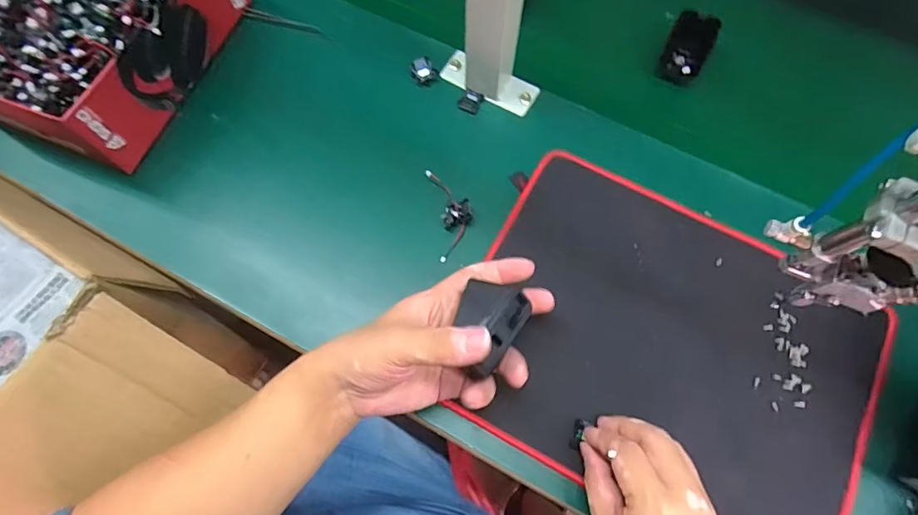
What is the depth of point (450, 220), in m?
0.466
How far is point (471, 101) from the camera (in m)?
0.512
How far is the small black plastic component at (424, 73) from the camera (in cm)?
51.9
